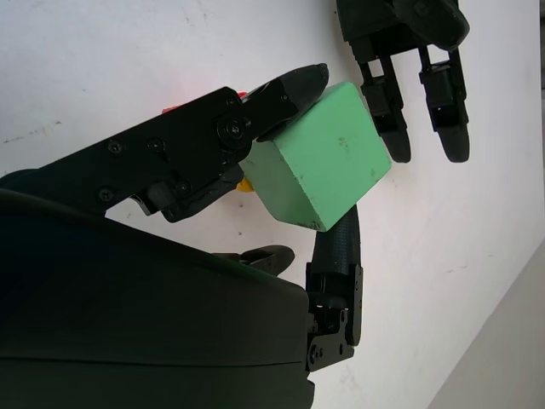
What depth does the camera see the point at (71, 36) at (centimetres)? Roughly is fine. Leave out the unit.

20

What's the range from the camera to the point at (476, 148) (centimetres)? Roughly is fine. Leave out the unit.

51

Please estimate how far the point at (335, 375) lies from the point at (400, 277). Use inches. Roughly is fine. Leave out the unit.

6

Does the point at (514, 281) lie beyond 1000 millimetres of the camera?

No

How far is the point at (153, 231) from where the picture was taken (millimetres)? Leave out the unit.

254

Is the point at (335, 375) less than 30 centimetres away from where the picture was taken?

No

